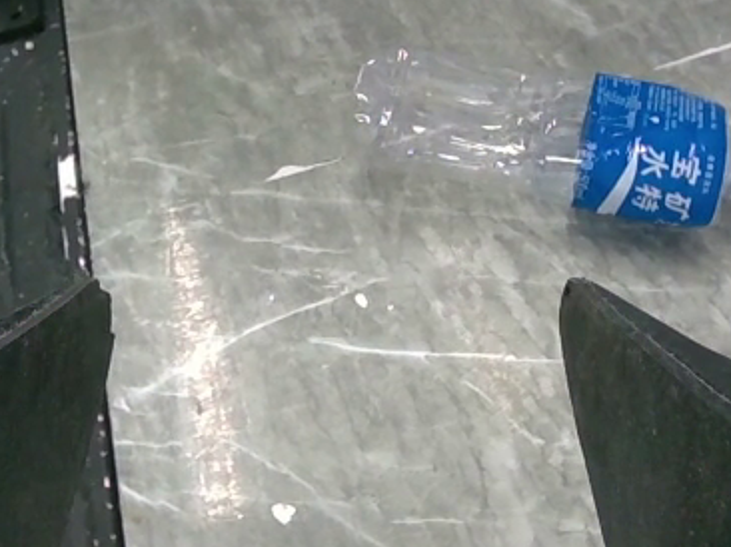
> width of the blue label more than 1 in? Reply YES or NO.
YES
> Please say which way the blue label must be moved horizontally for it to be centred in this photo.
left
